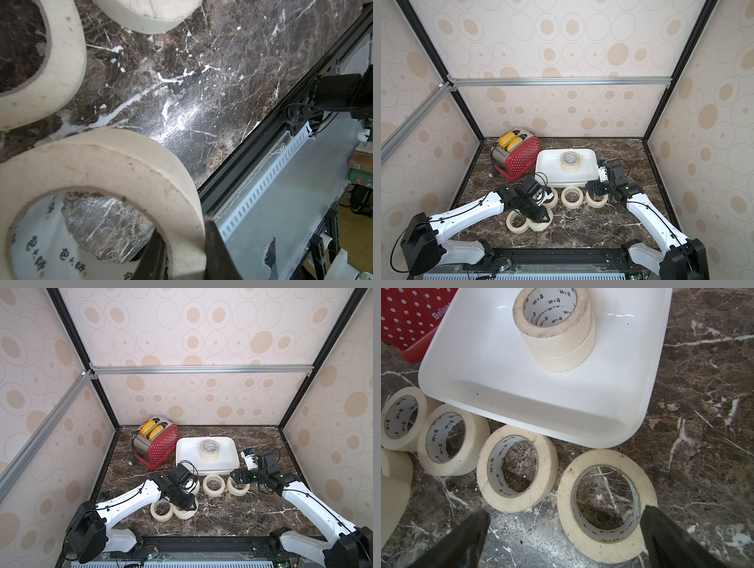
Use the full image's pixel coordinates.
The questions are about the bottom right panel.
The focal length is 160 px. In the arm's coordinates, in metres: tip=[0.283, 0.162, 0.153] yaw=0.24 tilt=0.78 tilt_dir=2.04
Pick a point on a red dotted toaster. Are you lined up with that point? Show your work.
Red dotted toaster: at (393, 310)
Spot straight below the gripper: (588, 492)
Offset right in the picture ≈ -0.327 m
Offset up in the picture ≈ 0.279 m
Picture right, in the arm's axes = (cos(yaw), sin(yaw)) = (cos(0.24), sin(0.24)) = (0.971, 0.238)
Picture up, in the arm's axes = (-sin(yaw), cos(yaw)) = (-0.238, 0.971)
Move = offset right × picture right + offset up × picture up = -0.327 × (0.971, 0.238) + 0.279 × (-0.238, 0.971) = (-0.384, 0.193) m
Target = tip + move = (0.283, 0.162) + (-0.384, 0.193) = (-0.101, 0.355) m
Length of the move = √((-0.384)² + 0.193²) = 0.430 m
Lined up (within 0.02 m)? 0.430 ≥ 0.02, so no
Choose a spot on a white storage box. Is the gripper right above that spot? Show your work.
White storage box: at (492, 365)
Spot straight below the gripper: (588, 492)
Offset right in the picture ≈ -0.185 m
Offset up in the picture ≈ 0.218 m
Picture right, in the arm's axes = (cos(yaw), sin(yaw)) = (cos(0.24), sin(0.24)) = (0.971, 0.238)
Picture up, in the arm's axes = (-sin(yaw), cos(yaw)) = (-0.238, 0.971)
Move = offset right × picture right + offset up × picture up = -0.185 × (0.971, 0.238) + 0.218 × (-0.238, 0.971) = (-0.232, 0.168) m
Target = tip + move = (0.283, 0.162) + (-0.232, 0.168) = (0.051, 0.330) m
Length of the move = √((-0.232)² + 0.168²) = 0.286 m
Lined up (within 0.02 m)? 0.286 ≥ 0.02, so no
